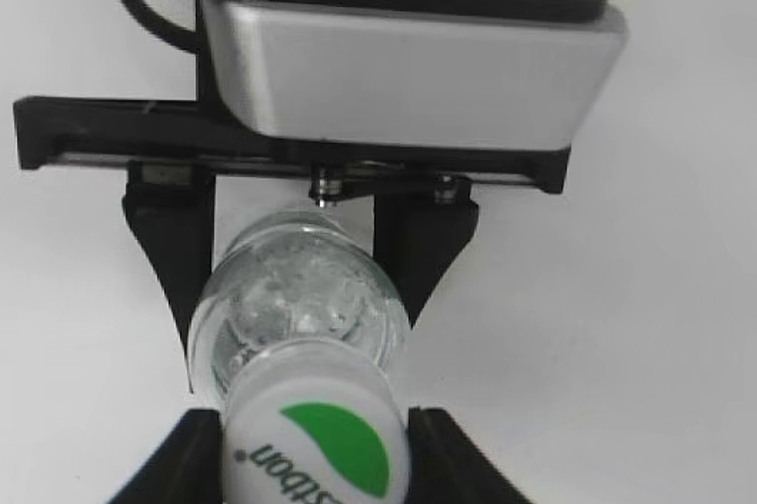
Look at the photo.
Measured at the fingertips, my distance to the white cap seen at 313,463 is 1.3 cm.
